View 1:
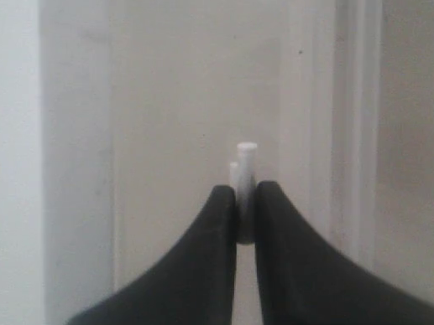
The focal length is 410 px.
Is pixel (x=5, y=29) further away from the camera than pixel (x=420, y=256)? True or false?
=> False
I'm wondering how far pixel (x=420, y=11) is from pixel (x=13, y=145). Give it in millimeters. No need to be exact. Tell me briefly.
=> 147 millimeters or so.
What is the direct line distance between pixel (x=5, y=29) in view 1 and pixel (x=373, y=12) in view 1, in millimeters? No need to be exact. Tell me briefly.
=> Around 122 millimeters.
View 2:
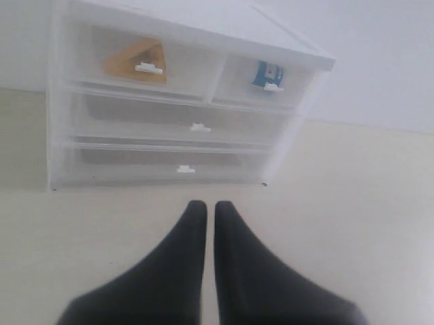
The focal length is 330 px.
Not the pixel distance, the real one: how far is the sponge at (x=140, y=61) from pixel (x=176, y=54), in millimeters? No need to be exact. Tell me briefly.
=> Estimated: 44 millimeters.
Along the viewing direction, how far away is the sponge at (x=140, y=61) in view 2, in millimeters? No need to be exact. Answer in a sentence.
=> Its depth is about 393 millimeters.
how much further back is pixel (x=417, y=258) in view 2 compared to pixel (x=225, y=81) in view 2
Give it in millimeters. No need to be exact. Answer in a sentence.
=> Depth difference is 86 millimeters.
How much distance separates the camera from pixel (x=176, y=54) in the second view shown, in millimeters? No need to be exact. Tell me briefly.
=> About 394 millimeters from the camera.
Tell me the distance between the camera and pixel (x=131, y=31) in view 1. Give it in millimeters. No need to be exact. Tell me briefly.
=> Approximately 130 millimeters.
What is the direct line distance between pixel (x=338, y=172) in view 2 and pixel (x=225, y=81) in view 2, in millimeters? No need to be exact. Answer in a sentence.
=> I get 369 millimeters.
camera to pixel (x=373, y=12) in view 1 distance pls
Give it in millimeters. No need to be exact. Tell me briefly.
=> 144 millimeters.
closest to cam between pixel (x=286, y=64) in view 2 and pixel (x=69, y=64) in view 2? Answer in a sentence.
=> I'd say pixel (x=69, y=64) in view 2.
